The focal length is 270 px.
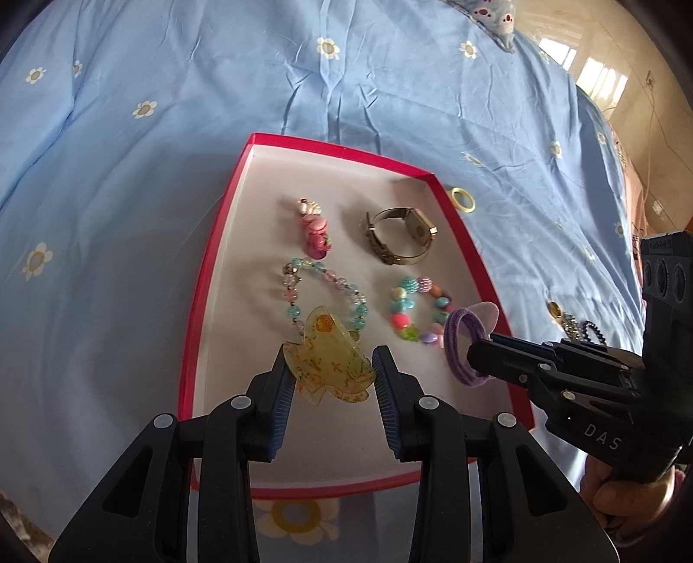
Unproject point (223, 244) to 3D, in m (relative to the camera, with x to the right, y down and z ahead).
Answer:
(-0.075, -0.028, 0.170)

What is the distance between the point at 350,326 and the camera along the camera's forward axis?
0.17 metres

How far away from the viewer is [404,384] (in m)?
0.09

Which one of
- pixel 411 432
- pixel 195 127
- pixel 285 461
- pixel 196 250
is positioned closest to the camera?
pixel 411 432

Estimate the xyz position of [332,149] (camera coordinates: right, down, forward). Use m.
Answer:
(-0.002, -0.140, 0.251)

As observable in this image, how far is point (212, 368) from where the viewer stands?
5.22 inches

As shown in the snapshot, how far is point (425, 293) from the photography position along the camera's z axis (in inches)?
7.93

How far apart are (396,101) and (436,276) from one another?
37.1 centimetres

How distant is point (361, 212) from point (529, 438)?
0.22m

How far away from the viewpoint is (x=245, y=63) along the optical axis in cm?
30.9

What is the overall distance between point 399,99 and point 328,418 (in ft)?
1.64

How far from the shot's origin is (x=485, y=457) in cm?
6.0

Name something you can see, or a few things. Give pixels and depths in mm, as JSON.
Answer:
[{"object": "red tray", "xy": [197, 302], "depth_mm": 124}]

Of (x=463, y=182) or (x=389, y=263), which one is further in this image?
(x=463, y=182)

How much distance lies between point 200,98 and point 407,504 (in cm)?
54.4

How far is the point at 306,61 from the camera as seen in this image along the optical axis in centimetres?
32.4

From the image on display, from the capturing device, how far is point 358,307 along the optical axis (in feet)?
0.58

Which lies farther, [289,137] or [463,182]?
[463,182]
